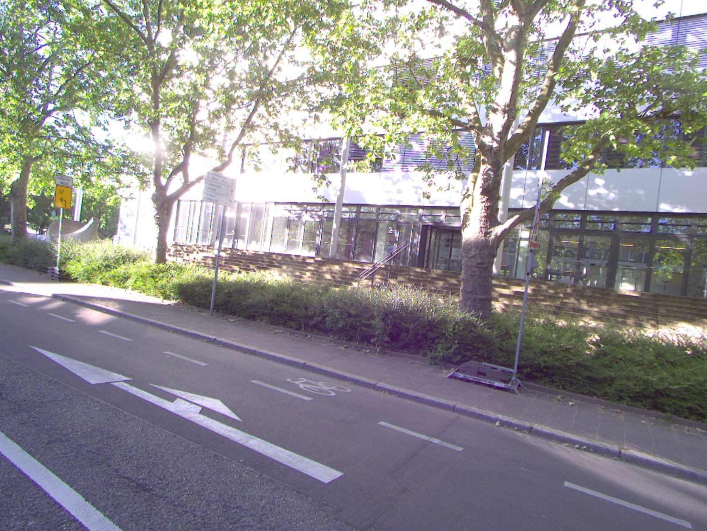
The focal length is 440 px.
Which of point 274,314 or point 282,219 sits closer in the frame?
point 274,314

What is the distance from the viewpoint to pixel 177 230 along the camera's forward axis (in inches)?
1291

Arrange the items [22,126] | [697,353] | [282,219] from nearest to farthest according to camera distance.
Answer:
[697,353] → [22,126] → [282,219]

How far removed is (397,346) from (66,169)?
20126 millimetres

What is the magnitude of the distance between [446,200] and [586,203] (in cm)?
607

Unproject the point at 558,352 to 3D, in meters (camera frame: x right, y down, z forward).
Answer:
(3.56, 1.45, 7.64)

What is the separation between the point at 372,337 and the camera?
30.1ft

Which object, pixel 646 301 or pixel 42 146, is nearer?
pixel 646 301

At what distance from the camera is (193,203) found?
33806 mm

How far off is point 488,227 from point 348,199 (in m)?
16.6

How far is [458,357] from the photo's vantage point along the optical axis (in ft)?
26.6

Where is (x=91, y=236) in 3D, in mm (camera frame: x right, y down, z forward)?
(-10941, -1148, 17914)

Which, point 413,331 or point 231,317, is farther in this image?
point 231,317

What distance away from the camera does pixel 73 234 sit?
1769 centimetres

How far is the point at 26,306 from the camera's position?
31.4 feet

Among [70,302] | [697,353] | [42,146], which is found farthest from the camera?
[42,146]

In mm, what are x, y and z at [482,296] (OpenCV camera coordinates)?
(2540, 584, 8662)

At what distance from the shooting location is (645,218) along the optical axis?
2154 centimetres

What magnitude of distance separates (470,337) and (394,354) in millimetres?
1520

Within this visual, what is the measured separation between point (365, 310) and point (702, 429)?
230 inches

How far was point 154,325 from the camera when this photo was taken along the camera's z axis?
949cm

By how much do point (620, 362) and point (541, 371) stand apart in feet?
4.21

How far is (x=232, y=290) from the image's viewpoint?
38.0 feet
